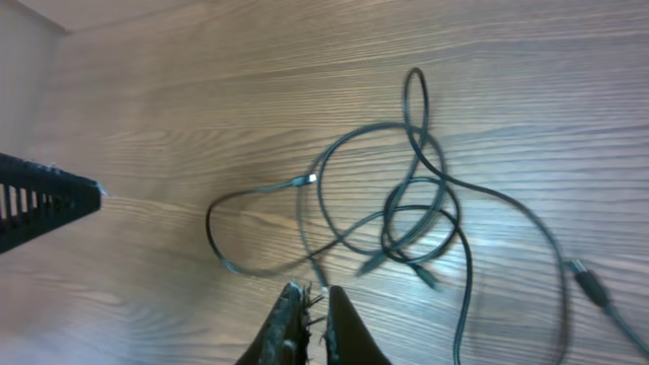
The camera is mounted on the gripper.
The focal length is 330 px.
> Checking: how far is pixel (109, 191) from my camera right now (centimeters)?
60.4 centimeters
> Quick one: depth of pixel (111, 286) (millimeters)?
546 millimeters
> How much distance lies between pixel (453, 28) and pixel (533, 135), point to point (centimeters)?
15.8 centimeters
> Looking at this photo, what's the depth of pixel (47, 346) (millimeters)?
585 millimeters
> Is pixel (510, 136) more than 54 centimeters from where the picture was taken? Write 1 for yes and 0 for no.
0
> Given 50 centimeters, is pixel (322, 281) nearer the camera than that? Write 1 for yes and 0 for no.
1
